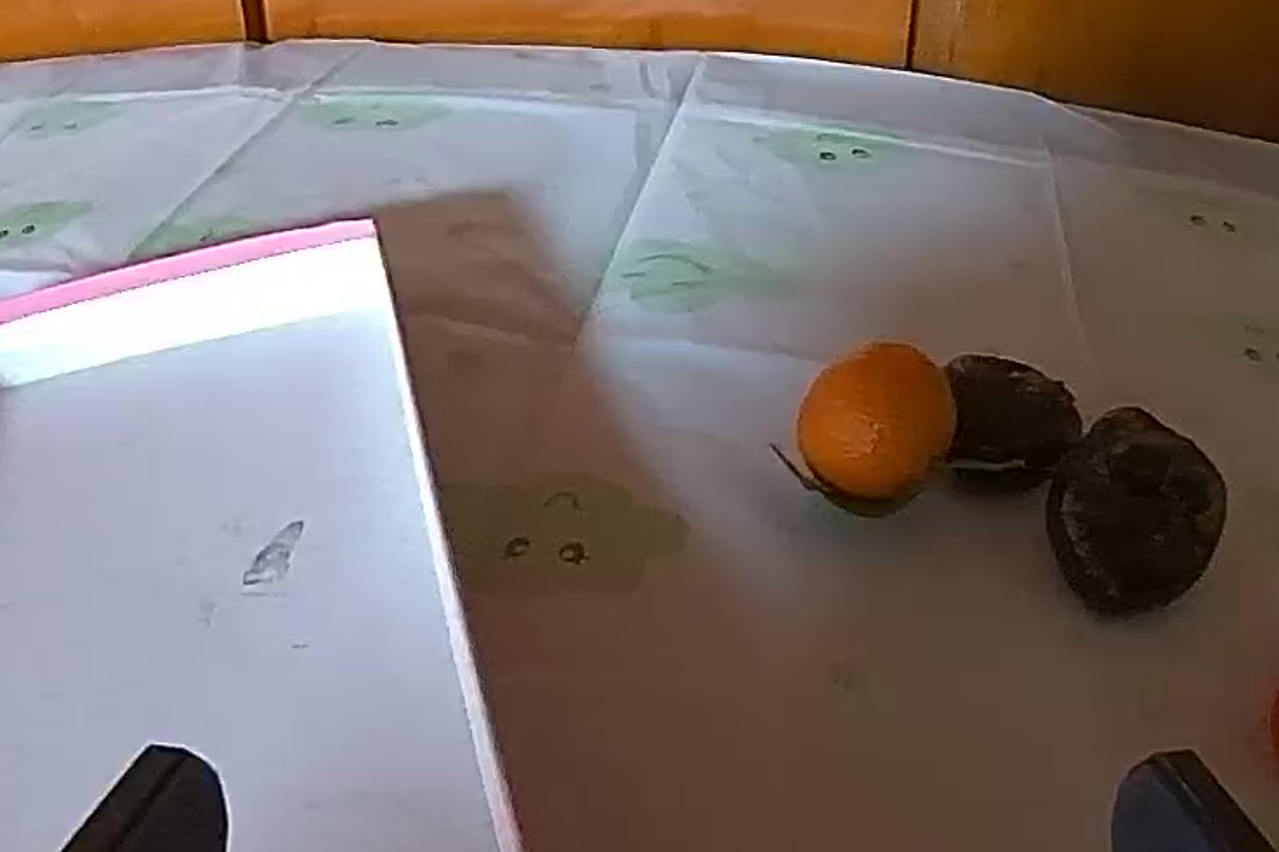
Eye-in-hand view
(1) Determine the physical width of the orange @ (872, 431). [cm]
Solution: Close to 3.8 cm.
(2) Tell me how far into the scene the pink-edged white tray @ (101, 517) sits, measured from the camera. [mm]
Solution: Somewhere near 263 mm.
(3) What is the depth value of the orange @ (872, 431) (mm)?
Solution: Looks like 255 mm.
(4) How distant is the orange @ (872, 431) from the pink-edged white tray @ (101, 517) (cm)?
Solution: Looks like 20.6 cm.
